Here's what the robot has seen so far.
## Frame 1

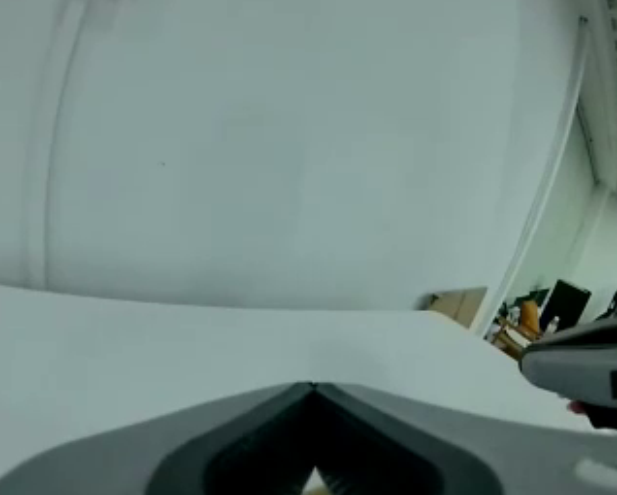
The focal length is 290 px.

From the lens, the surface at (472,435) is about 6.1 cm away.
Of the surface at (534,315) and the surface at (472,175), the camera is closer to the surface at (472,175).
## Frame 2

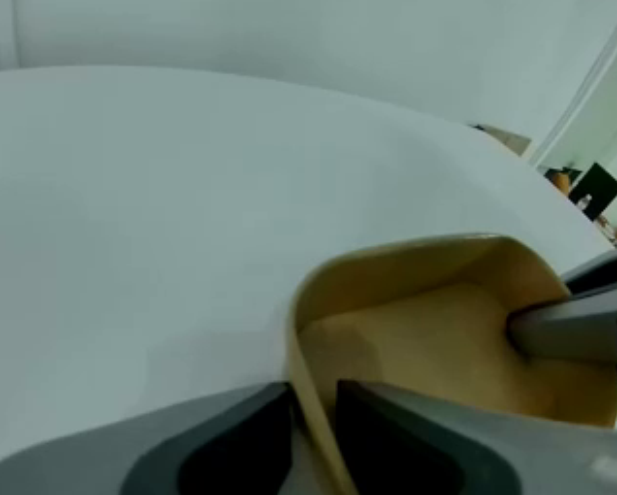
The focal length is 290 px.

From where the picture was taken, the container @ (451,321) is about 14.6 cm away.
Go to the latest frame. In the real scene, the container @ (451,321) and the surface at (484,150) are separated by 44.3 cm, point to point.
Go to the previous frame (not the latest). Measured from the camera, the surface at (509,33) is 71.0 cm away.
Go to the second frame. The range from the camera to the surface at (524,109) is 86.8 cm.
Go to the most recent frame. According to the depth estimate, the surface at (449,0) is 43.8 cm from the camera.
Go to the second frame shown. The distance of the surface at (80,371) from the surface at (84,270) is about 5.0 cm.
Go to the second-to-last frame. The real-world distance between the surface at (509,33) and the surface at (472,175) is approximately 50.2 cm.
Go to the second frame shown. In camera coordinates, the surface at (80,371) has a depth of 9.4 cm.
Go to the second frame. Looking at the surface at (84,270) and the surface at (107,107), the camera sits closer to the surface at (84,270).
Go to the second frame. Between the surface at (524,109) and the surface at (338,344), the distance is 120.7 cm.
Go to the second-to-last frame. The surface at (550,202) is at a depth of 198.0 cm.
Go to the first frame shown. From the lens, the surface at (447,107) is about 67.8 cm away.
